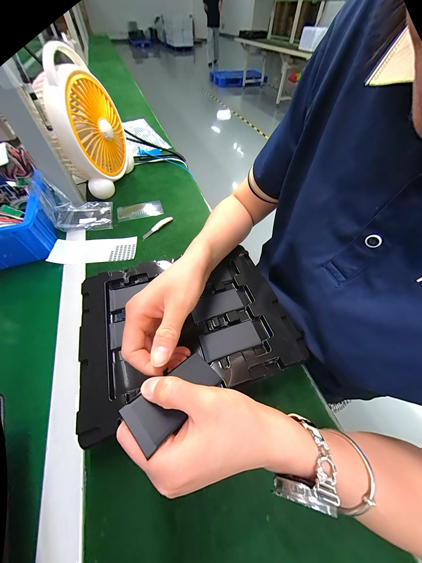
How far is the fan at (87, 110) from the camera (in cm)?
46.1
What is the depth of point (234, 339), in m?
0.256
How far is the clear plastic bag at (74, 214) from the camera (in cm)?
43.2
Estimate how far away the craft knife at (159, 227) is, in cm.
44.8
